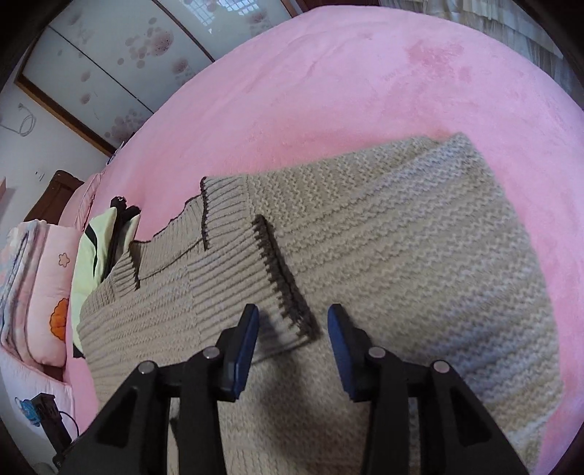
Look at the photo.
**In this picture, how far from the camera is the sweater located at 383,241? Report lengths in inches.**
4.7in

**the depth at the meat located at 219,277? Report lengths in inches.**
meat not visible

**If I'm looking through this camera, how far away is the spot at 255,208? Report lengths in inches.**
6.8in

